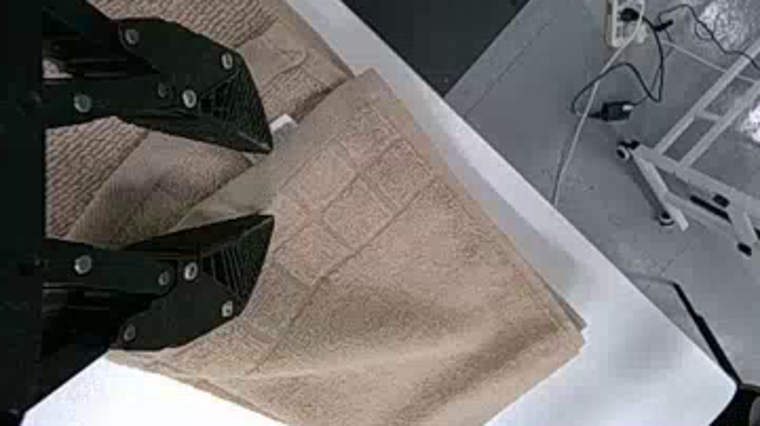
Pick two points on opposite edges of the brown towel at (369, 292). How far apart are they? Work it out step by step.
Actual span ≈ 17.2 cm
Opposite edges: (237, 400), (476, 205)
Apparent span = √((476 - 237)² + (400 - 205)²) = 308 px
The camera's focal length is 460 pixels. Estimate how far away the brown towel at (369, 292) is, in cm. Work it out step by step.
Depth = focal length × actual span / apparent span = 460 × 17.2 / 308 = 25.7 cm
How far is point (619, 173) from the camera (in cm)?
154.1
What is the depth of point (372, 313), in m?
0.264
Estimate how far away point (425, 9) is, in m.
0.693
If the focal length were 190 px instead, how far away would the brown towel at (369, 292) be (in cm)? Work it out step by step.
Depth = focal length × actual span / apparent span = 190 × 17.2 / 308 = 10.6 cm
